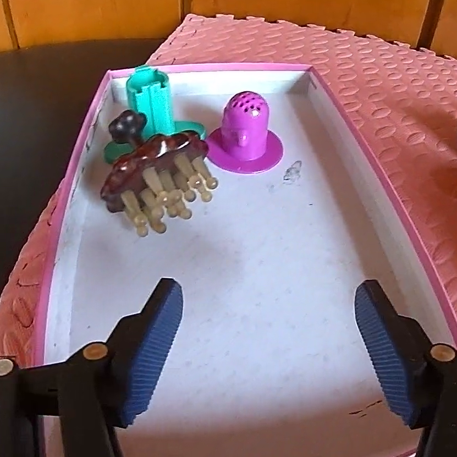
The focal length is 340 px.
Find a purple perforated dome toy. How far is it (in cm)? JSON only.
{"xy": [243, 144], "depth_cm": 22.1}
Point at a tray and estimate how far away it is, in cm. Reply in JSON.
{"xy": [268, 400], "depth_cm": 13.2}
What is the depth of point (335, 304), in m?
0.169
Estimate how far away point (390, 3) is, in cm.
42.2
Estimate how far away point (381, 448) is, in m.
0.117
